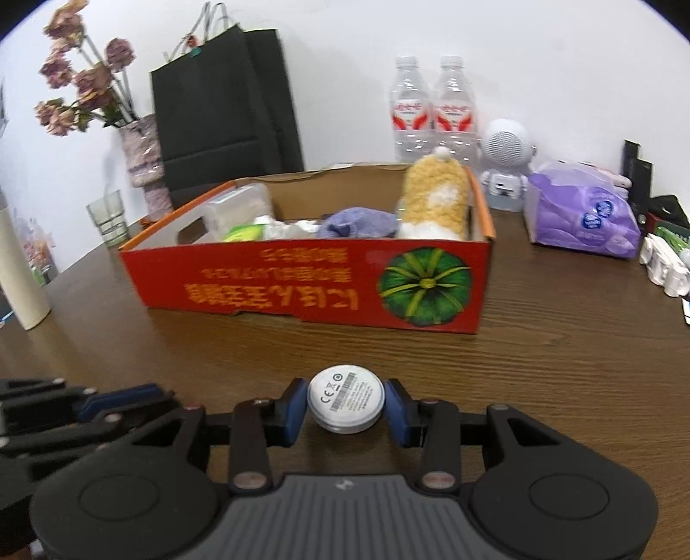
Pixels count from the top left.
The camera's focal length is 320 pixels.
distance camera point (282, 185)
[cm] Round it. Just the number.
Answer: 41
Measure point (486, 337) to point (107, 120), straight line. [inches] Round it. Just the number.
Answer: 31
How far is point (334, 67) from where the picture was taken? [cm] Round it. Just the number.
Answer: 42
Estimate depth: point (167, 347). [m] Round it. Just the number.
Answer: 0.24
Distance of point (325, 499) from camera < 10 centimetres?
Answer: yes
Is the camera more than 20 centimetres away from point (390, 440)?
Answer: no
